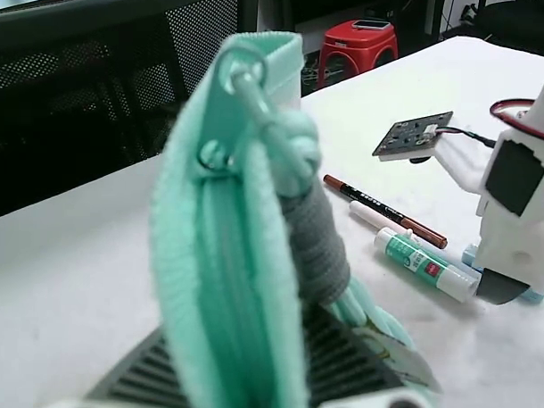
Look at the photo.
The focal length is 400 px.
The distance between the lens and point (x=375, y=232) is 37 centimetres.
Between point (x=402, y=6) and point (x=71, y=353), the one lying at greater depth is point (x=402, y=6).
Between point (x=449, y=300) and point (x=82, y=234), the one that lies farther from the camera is point (x=82, y=234).
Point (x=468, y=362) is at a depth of 27 centimetres.
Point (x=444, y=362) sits 27 centimetres from the camera.
